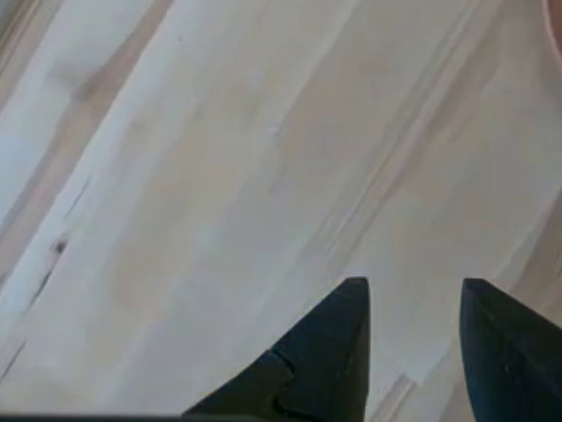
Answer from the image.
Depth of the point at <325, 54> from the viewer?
It's 0.295 m away.
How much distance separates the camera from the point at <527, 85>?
Roughly 0.264 m from the viewpoint.
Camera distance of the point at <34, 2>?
The camera is 0.348 m from the point at <34, 2>.
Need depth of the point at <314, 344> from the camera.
0.076 m from the camera.
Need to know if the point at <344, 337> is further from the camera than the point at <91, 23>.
no
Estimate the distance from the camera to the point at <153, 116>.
It's 0.326 m away.
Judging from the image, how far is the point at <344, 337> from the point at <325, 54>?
It comes to 0.239 m.
